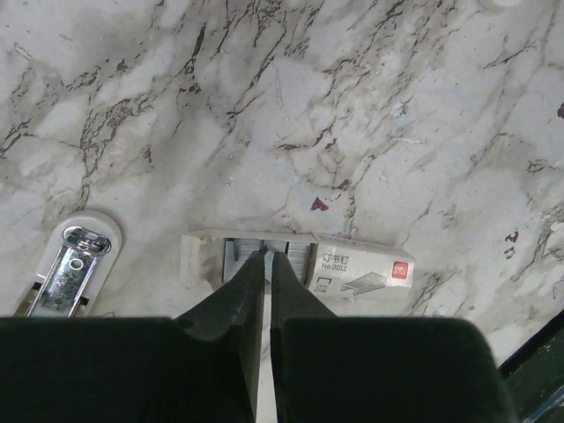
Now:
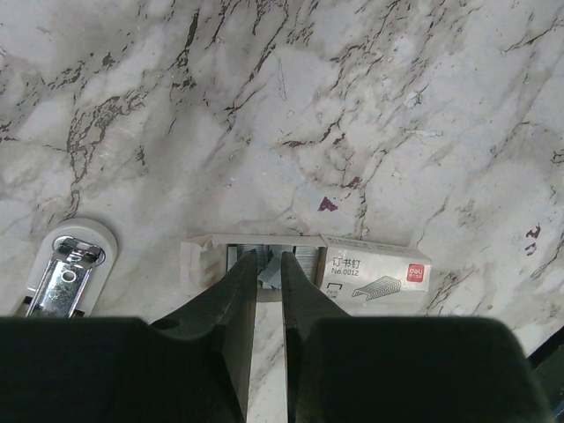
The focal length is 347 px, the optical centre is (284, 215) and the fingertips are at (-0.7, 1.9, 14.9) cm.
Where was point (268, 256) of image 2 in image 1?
[263, 250]
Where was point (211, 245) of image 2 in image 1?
[209, 239]
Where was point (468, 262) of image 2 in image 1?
[451, 263]
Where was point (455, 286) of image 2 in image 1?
[438, 287]
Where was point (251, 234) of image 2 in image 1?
[247, 230]
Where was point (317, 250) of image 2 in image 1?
[309, 247]
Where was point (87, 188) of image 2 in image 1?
[97, 182]
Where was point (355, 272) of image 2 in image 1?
[344, 268]
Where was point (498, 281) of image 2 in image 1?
[479, 283]
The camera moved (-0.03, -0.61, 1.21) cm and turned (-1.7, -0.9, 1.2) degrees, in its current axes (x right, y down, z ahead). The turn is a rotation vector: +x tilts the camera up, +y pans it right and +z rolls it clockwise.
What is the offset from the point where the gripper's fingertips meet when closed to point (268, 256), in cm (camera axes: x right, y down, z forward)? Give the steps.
Match in image 1: (263, 250)
Lens distortion: small
Without the rotation = (263, 250) rotated by (1.7, 0.9, -1.2) degrees = (269, 240)
Shift in y = 240 - 256 = -16 px
Pixels from centre = 240 - 215 = 25 px
Depth = (focal length · move down - pixels from centre · move ahead) / shift = (347 · (-0.61) - 25 · 1.21) / (-16) = (-211.67 - 30.25) / (-16) = -241.92 / (-16) = 15.1 cm
Right of the camera = (x - centre x) · depth / focal length = (268 - 284) · 15.1 / 347 = -0.7 cm
Down from the camera = (y - centre y) · depth / focal length = (256 - 215) · 15.1 / 347 = 1.8 cm
Offset = (right, down, depth) - fingertips = (-0.7, 1.8, 15.1) - (-0.7, 1.9, 14.9) = (0.0, -0.1, 0.2) cm
Is that point where the fingertips would close? yes
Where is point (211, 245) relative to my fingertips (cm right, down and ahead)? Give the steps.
Match in image 1: (209, 239)
Lens distortion: small
Without the rotation = (209, 239) rotated by (1.7, 0.9, -1.2) degrees = (215, 230)
Shift in y = 230 - 245 = -15 px
Pixels from centre = 230 - 215 = 15 px
Depth = (focal length · move down - pixels from centre · move ahead) / shift = (347 · (-0.61) - 15 · 1.21) / (-15) = (-211.67 - 18.15) / (-15) = -229.82 / (-15) = 15.3 cm
Right of the camera = (x - centre x) · depth / focal length = (211 - 284) · 15.3 / 347 = -3.2 cm
Down from the camera = (y - centre y) · depth / focal length = (245 - 215) · 15.3 / 347 = 1.3 cm
Offset = (right, down, depth) - fingertips = (-3.2, 1.3, 15.3) - (-0.7, 1.9, 14.9) = (-2.5, -0.6, 0.4) cm
Is that point where the fingertips would close? maybe
